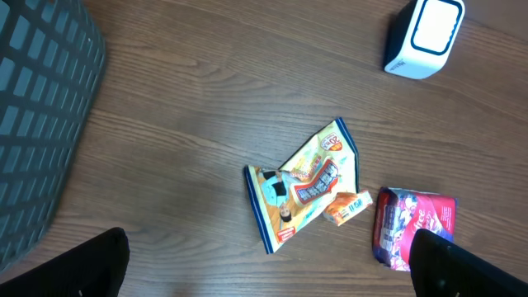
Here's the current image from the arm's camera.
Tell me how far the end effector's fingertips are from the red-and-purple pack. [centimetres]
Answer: Approximately 42.7 centimeters
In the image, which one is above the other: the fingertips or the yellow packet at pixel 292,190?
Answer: The yellow packet at pixel 292,190
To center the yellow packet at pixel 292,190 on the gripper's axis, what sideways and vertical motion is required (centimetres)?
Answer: 4.2 centimeters to the right, 17.1 centimeters down
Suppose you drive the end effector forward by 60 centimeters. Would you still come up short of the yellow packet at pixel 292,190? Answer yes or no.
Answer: No
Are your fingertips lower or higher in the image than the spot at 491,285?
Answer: Higher
